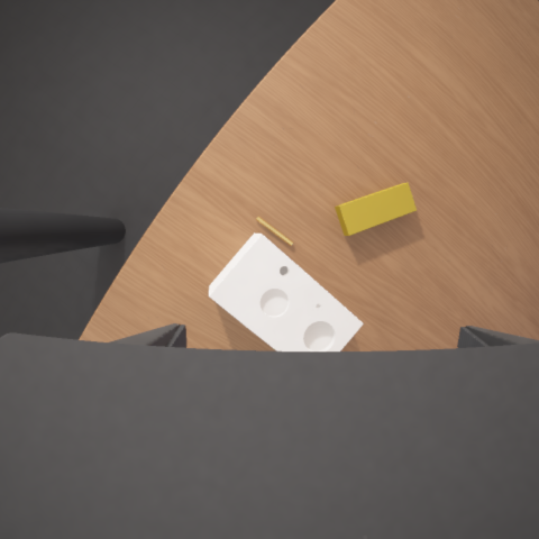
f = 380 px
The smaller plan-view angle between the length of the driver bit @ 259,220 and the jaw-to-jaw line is 36 degrees.
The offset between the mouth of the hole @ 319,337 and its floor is 8 mm.
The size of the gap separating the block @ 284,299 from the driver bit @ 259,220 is 13 mm.
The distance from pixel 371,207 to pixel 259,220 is 134 mm.
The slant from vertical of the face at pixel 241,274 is 90 degrees.
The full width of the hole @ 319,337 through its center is 36 mm.
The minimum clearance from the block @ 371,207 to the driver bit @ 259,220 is 63 mm.
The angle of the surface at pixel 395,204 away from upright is 90 degrees.
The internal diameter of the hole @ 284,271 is 10 mm.
